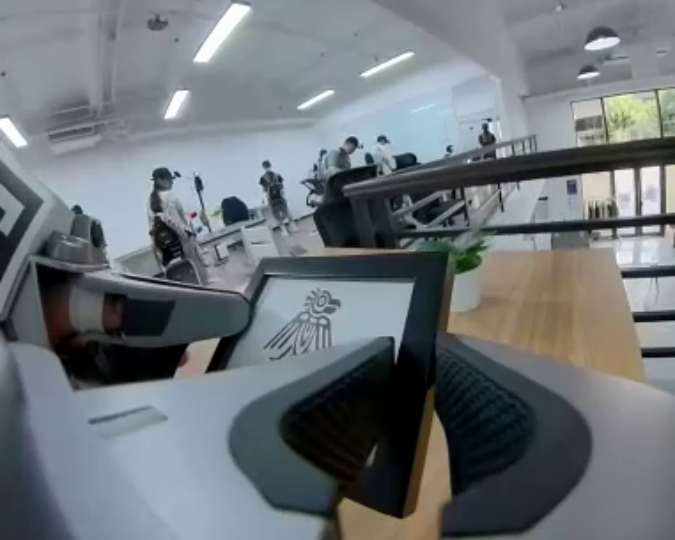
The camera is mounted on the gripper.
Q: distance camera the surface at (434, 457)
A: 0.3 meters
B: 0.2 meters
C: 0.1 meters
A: A: 0.3 meters
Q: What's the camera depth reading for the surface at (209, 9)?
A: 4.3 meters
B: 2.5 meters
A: B: 2.5 meters
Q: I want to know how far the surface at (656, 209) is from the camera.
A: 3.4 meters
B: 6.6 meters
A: A: 3.4 meters
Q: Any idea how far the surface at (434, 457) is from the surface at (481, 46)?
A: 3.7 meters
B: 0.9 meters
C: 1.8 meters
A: A: 3.7 meters
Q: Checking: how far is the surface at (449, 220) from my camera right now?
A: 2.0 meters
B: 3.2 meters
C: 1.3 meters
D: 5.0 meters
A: A: 2.0 meters
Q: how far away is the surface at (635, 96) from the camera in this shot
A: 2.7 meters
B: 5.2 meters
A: A: 2.7 meters
